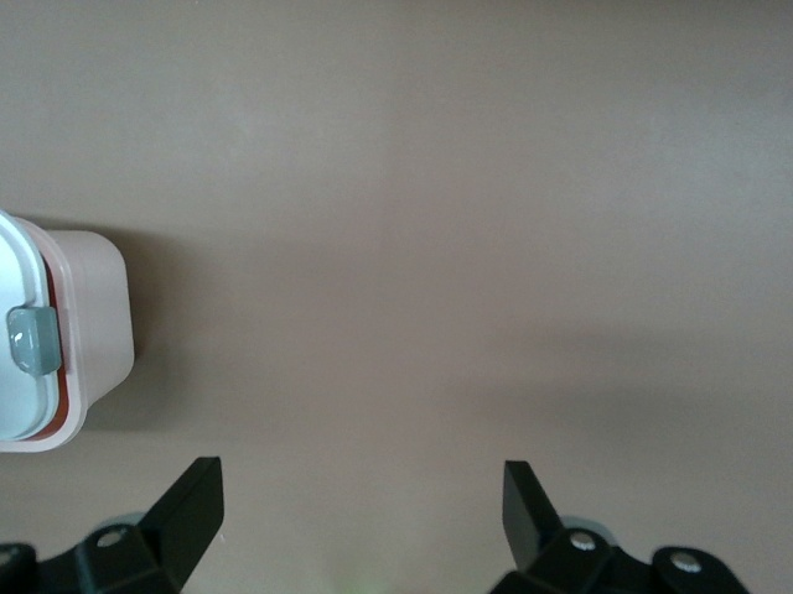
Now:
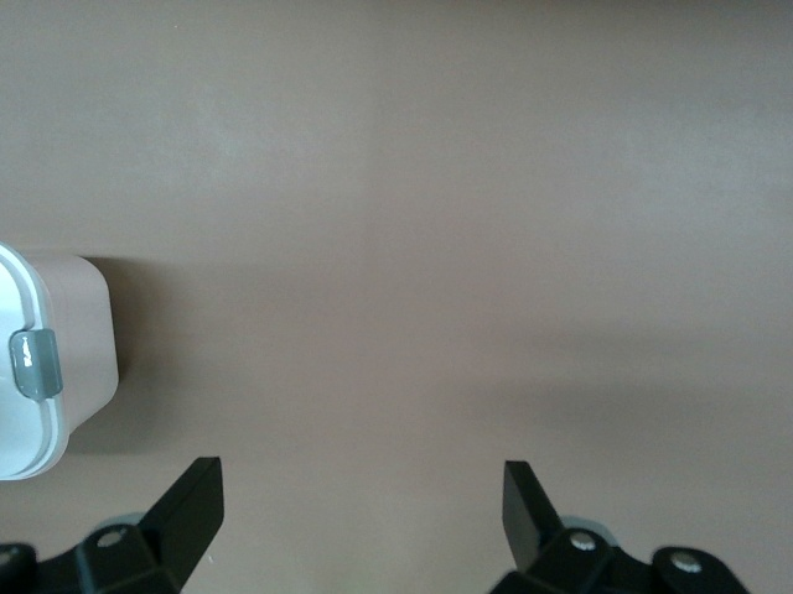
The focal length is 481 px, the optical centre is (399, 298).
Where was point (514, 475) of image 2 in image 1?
on the gripper
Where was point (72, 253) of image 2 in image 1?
[90, 228]
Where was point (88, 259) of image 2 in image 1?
[106, 235]
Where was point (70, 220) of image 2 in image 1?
[89, 197]
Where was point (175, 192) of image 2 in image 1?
[194, 169]
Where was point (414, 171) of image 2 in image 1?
[435, 152]
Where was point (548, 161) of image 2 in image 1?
[571, 144]
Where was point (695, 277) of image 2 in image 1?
[717, 265]
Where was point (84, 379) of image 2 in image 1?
[103, 354]
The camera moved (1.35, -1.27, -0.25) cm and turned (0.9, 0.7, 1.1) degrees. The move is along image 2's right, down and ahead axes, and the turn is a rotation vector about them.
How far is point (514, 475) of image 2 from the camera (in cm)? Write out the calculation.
Match in image 1: it moves with the camera, so can't triangulate
Depth ≈ 14.7 cm
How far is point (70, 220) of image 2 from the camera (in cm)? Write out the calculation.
Match in image 1: (89, 197)
Lens distortion: small
Without the rotation = (89, 197) rotated by (-0.9, -0.7, -1.1) degrees = (80, 210)
Disparity in x = 80 - 70 = 10 px
Pixels from centre = 80 - 399 = -319 px
Depth = (focal length × move right - pixels from centre × move ahead) / disparity = (481 × 1.35 - (-319) × (-0.25)) / 10 = (649.35 - 79.75) / 10 = 569.6 / 10 = 57.0 cm
